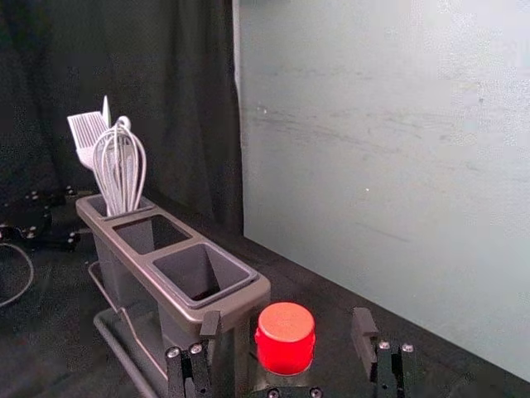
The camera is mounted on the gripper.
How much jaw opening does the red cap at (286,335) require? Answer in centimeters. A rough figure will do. approximately 3 centimeters
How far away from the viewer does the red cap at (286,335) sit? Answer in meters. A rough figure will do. approximately 0.16 meters
